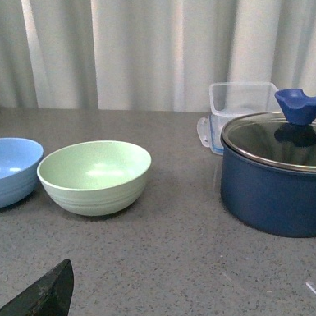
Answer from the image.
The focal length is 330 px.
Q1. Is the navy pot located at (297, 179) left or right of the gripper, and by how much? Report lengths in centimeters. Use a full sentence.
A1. The TCP must translate sideways to align with the navy pot located at (297, 179), by 11.0 cm right.

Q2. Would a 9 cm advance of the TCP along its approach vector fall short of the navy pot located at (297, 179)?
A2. yep

